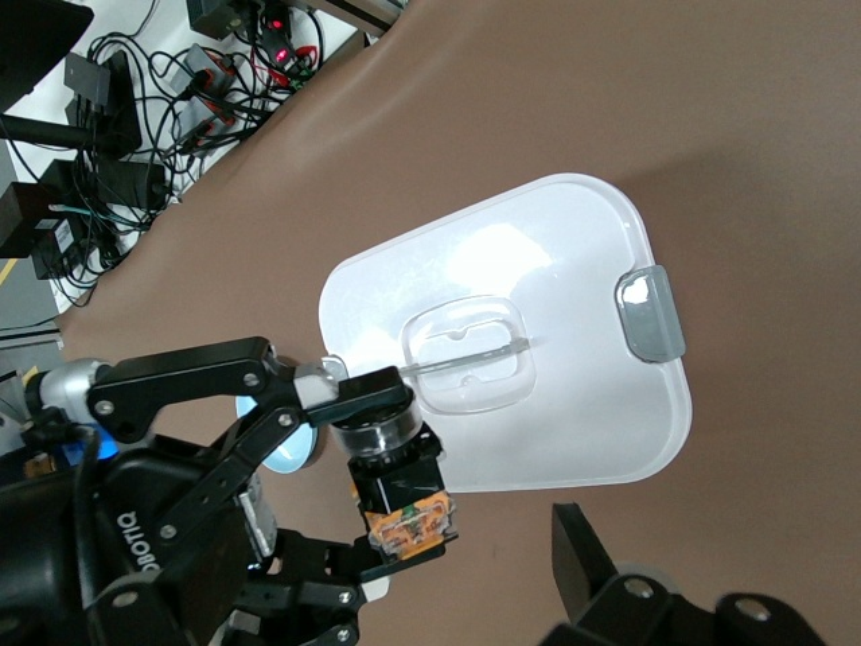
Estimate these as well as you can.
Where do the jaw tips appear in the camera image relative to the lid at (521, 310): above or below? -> In the camera image, the jaw tips are below the lid at (521, 310).
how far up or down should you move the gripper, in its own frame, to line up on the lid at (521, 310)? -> Shift 4.2 centimeters up.
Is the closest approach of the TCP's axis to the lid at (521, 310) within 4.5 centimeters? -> No.
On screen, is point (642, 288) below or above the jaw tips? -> In the picture, point (642, 288) is above the jaw tips.
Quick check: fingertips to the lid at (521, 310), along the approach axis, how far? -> The lid at (521, 310): 26.1 centimeters.
